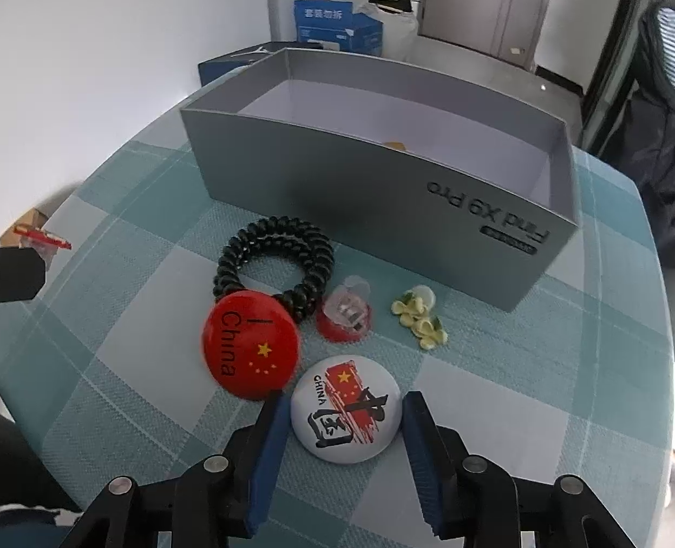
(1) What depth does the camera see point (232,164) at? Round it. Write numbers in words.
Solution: fifteen centimetres
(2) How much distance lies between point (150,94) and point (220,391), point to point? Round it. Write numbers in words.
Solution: one hundred two centimetres
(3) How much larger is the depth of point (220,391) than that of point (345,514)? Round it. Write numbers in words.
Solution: three centimetres
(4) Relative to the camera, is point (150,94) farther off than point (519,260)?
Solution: yep
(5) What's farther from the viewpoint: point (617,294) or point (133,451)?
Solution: point (617,294)
